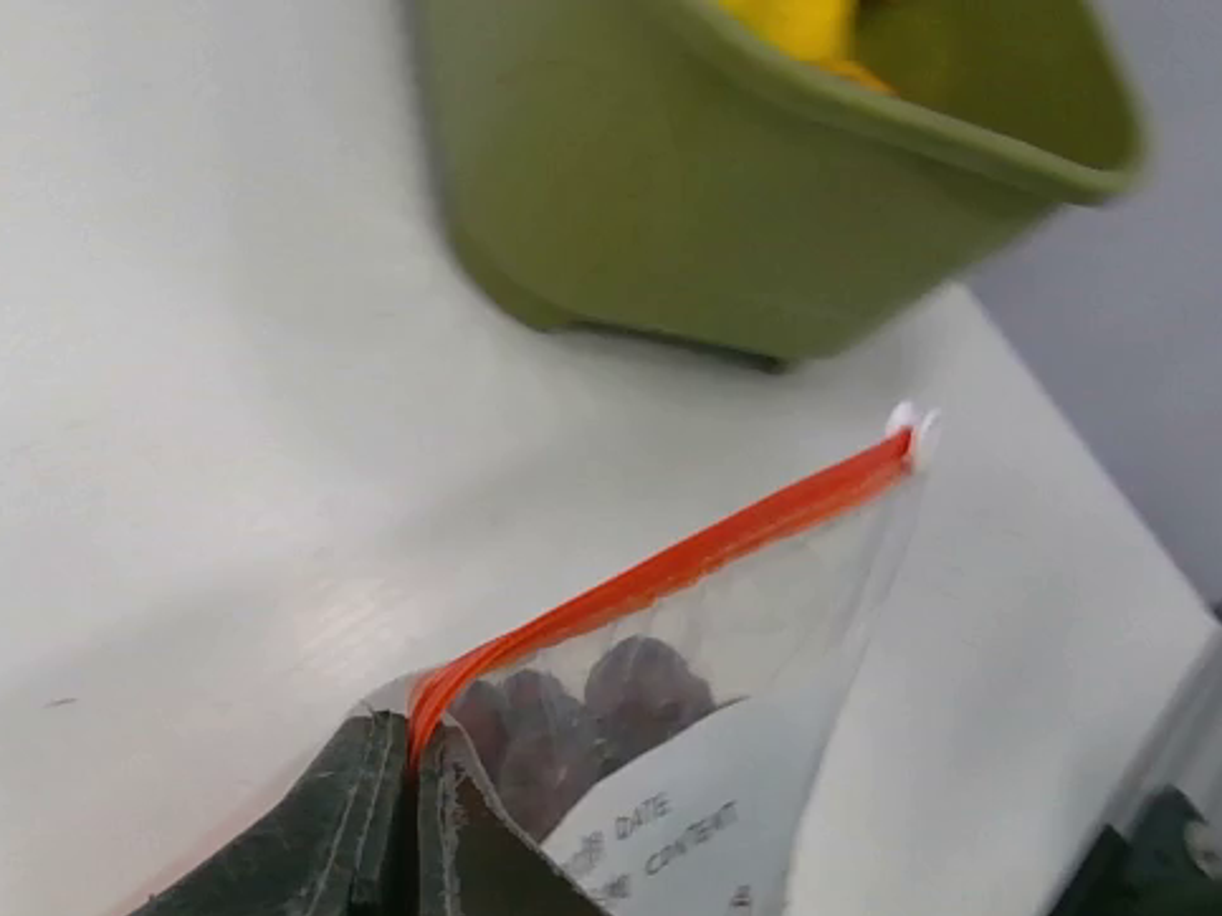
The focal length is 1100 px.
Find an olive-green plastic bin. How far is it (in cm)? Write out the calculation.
Position in the image: (699, 196)
Edge pixels: (441, 180), (1129, 180)
Size in the image = 1129 - 441 = 688 px
Real size ≈ 26.7 cm
Depth = focal length × real size / size in the image = 1100 × 26.7 / 688 = 42.7 cm
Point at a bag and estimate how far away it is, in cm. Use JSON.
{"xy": [638, 709], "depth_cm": 18.6}
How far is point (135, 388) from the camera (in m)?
0.391
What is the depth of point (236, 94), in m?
0.464
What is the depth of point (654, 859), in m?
0.189
